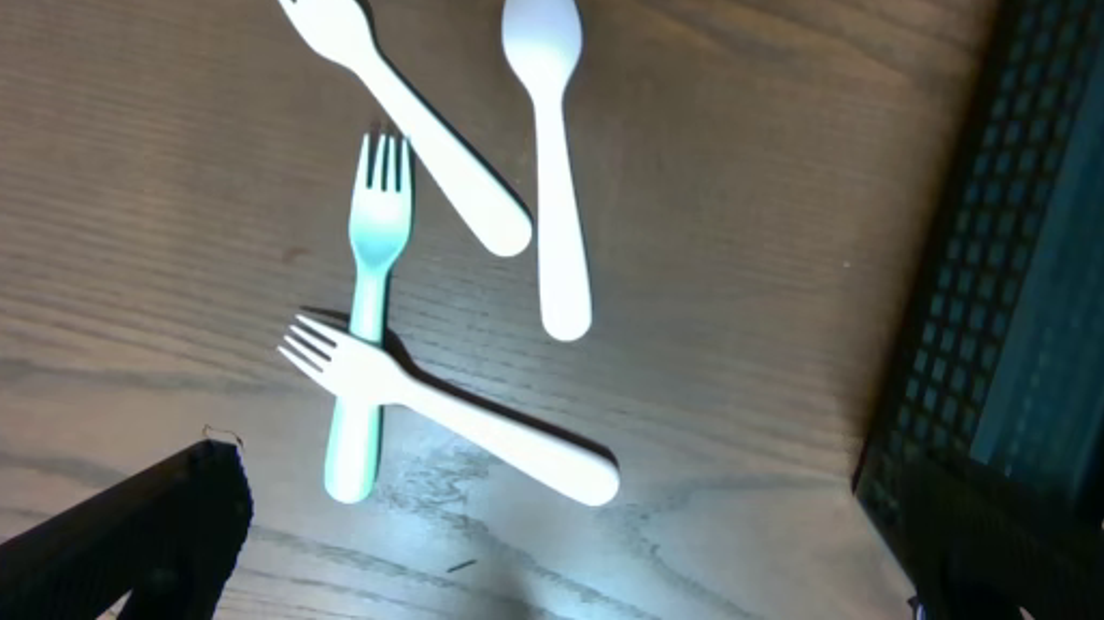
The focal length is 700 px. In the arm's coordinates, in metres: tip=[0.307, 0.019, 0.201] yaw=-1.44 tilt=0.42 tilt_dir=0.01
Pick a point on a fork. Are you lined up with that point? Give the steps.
Fork: pixel (326, 13)
Going straight down, the gripper lands at: (534, 291)
Offset right in the picture ≈ -0.088 m
Offset up in the picture ≈ 0.118 m
Picture right, in the arm's axes = (cos(yaw), sin(yaw)) = (cos(-1.44), sin(-1.44)) = (0.130, -0.991)
Picture up, in the arm's axes = (-sin(yaw), cos(yaw)) = (0.991, 0.130)
Move = offset right × picture right + offset up × picture up = -0.088 × (0.130, -0.991) + 0.118 × (0.991, 0.130) = (0.105, 0.103) m
New position = tip + move = (0.307, 0.019) + (0.105, 0.103) = (0.412, 0.122) m
Length of the move = √(0.105² + 0.103²) = 0.147 m
Lined up (within 0.02 m)? 0.147 ≥ 0.02, so no
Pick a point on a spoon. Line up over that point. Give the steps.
Spoon: pixel (541, 26)
Going straight down, the gripper lands at: (534, 291)
Offset right in the picture ≈ 0.002 m
Offset up in the picture ≈ 0.114 m
Picture right, in the arm's axes = (cos(yaw), sin(yaw)) = (cos(-1.44), sin(-1.44)) = (0.130, -0.991)
Picture up, in the arm's axes = (-sin(yaw), cos(yaw)) = (0.991, 0.130)
Move = offset right × picture right + offset up × picture up = 0.002 × (0.130, -0.991) + 0.114 × (0.991, 0.130) = (0.113, 0.013) m
New position = tip + move = (0.307, 0.019) + (0.113, 0.013) = (0.420, 0.032) m
Length of the move = √(0.113² + 0.013²) = 0.114 m
Already lined up (within 0.02 m)? 0.114 ≥ 0.02, so no
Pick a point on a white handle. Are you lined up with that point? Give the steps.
White handle: pixel (493, 212)
Going straight down, the gripper lands at: (534, 291)
Offset right in the picture ≈ -0.018 m
Offset up in the picture ≈ 0.036 m
Picture right, in the arm's axes = (cos(yaw), sin(yaw)) = (cos(-1.44), sin(-1.44)) = (0.130, -0.991)
Picture up, in the arm's axes = (-sin(yaw), cos(yaw)) = (0.991, 0.130)
Move = offset right × picture right + offset up × picture up = -0.018 × (0.130, -0.991) + 0.036 × (0.991, 0.130) = (0.033, 0.023) m
New position = tip + move = (0.307, 0.019) + (0.033, 0.023) = (0.340, 0.042) m
Length of the move = √(0.033² + 0.023²) = 0.040 m
Lined up (within 0.02 m)? 0.040 ≥ 0.02, so no
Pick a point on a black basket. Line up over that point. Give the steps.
Black basket: pixel (1066, 379)
Going straight down, the gripper lands at: (534, 291)
Offset right in the picture ≈ 0.243 m
Offset up in the picture ≈ -0.039 m
Picture right, in the arm's axes = (cos(yaw), sin(yaw)) = (cos(-1.44), sin(-1.44)) = (0.130, -0.991)
Picture up, in the arm's axes = (-sin(yaw), cos(yaw)) = (0.991, 0.130)
Move = offset right × picture right + offset up × picture up = 0.243 × (0.130, -0.991) + (-0.039) × (0.991, 0.130) = (-0.007, -0.246) m
New position = tip + move = (0.307, 0.019) + (-0.007, -0.246) = (0.300, -0.227) m
Length of the move = √((-0.007)² + (-0.246)²) = 0.246 m
Already lined up (within 0.02 m)? 0.246 ≥ 0.02, so no
